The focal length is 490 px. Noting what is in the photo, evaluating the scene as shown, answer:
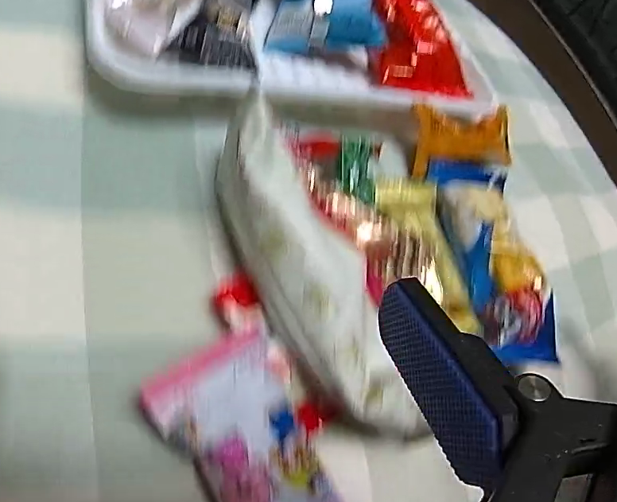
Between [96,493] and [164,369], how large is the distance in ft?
0.179

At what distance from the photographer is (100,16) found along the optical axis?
0.196m

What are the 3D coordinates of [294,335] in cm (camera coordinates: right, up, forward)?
(-0.4, -3.1, 18.0)

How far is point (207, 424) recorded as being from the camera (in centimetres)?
15.6

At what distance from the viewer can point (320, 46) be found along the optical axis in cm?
28.8

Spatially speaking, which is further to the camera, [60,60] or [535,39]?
[535,39]

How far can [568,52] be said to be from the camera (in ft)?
7.082

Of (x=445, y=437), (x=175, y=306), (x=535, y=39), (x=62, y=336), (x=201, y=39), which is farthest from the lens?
(x=535, y=39)

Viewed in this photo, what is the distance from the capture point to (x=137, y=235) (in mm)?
194

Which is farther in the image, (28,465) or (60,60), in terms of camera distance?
(60,60)

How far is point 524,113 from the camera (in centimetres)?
40.7

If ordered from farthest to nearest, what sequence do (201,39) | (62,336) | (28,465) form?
(201,39) > (62,336) > (28,465)

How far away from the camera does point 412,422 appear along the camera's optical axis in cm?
18.2

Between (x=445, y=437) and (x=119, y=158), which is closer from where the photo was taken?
(x=445, y=437)

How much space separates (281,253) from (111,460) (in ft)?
0.317

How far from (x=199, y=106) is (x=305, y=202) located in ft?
0.294

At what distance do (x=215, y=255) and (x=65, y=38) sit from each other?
5.51 inches

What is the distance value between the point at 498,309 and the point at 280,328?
0.124 metres

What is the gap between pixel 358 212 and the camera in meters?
0.221

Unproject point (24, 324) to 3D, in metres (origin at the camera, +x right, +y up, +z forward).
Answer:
(-0.099, -0.031, 0.156)

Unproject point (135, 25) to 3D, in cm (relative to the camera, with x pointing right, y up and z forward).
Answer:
(-8.3, 11.0, 21.2)

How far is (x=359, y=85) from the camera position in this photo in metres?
0.307
